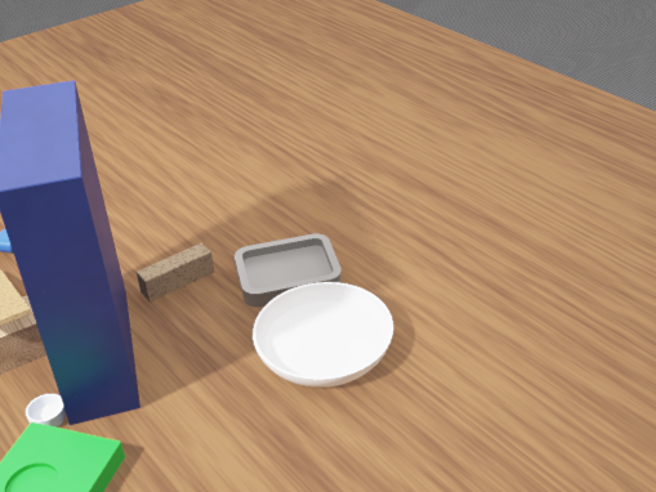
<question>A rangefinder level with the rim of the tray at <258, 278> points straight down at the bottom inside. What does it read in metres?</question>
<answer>approximately 0.010 metres</answer>
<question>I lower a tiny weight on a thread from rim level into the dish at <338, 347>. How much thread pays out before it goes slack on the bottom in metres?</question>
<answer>approximately 0.017 metres</answer>
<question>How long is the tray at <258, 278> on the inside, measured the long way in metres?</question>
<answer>approximately 0.087 metres</answer>
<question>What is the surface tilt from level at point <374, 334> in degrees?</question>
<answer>approximately 1 degree</answer>
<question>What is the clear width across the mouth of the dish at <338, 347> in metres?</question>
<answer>approximately 0.126 metres</answer>
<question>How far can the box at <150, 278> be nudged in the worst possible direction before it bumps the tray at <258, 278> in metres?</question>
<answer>approximately 0.023 metres</answer>
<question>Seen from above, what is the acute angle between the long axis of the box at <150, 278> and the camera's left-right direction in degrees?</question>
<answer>approximately 36 degrees</answer>
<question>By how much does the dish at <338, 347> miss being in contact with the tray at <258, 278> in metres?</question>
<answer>approximately 0.006 metres</answer>
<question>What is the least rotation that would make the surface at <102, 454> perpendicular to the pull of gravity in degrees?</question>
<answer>approximately 1 degree</answer>
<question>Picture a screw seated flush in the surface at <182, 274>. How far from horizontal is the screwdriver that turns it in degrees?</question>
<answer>approximately 0 degrees</answer>
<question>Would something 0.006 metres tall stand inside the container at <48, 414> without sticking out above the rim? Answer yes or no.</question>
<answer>yes</answer>
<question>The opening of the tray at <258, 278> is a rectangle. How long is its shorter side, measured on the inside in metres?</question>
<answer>approximately 0.065 metres</answer>
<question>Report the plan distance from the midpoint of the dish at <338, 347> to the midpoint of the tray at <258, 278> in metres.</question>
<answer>approximately 0.112 metres</answer>
